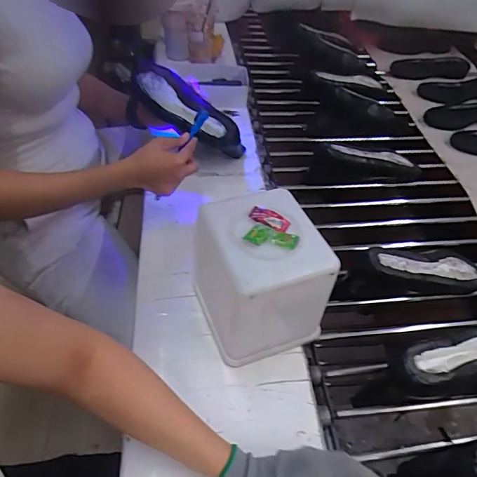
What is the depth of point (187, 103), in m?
0.77
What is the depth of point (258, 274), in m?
0.47
